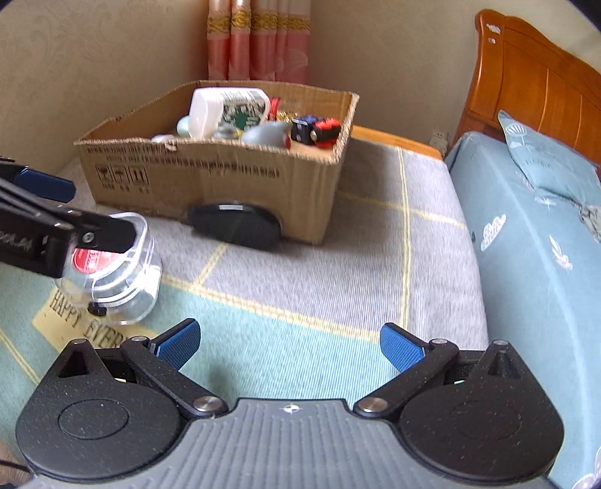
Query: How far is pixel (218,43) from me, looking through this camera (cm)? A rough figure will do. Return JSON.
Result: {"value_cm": 52}
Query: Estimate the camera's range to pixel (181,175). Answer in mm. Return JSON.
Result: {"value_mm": 200}
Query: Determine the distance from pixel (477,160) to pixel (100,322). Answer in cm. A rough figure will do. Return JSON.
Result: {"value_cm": 110}
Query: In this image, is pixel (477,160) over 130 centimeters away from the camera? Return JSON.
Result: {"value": false}
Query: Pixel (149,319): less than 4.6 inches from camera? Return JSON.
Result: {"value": false}
